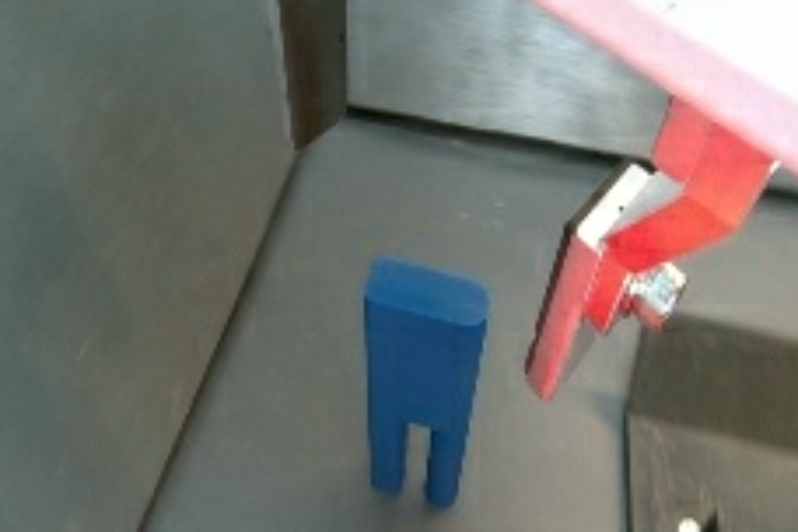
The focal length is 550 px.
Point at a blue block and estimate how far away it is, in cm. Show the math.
Location: (425, 330)
Opposite edges: (368, 374), (475, 393)
Span in pixels = sqrt((475 - 368)**2 + (393 - 374)**2) = 109 px
Physical span ~ 3.8 cm
Distance = focal length * physical span / span in pixels = 550 * 3.8 / 109 = 19.2 cm
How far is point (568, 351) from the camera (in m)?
0.122
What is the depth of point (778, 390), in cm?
24.8
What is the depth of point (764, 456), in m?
0.251
